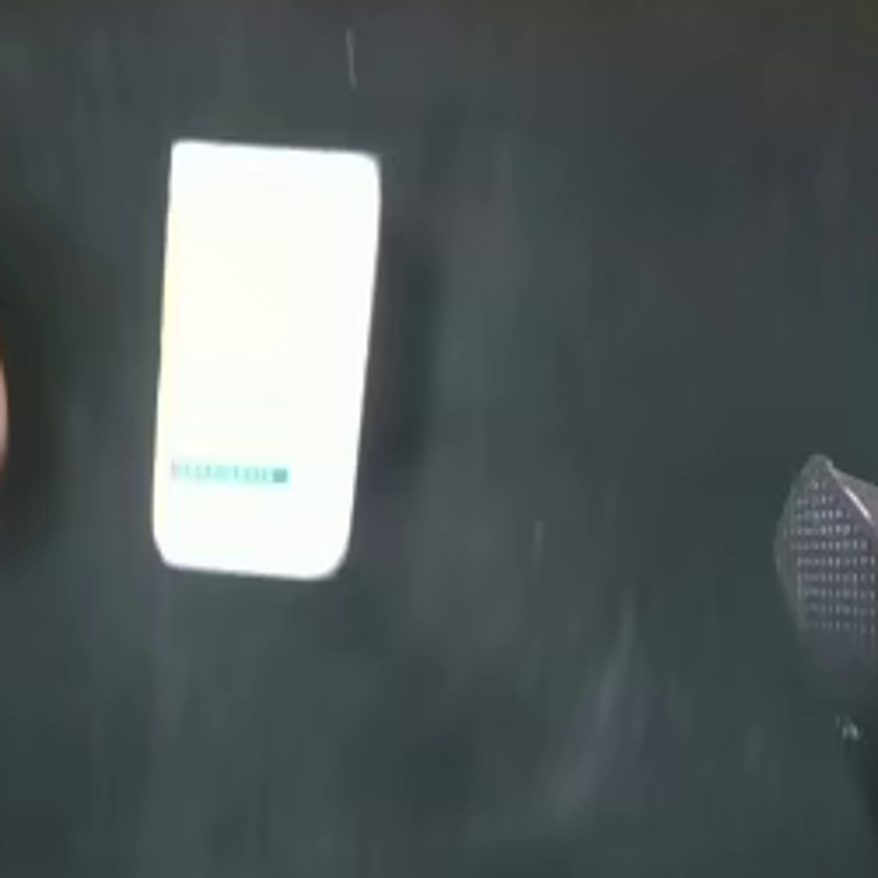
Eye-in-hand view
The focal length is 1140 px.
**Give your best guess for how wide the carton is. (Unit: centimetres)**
~4.0 cm

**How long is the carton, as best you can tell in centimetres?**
~8.5 cm

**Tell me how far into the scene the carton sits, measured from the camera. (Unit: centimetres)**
~22.5 cm

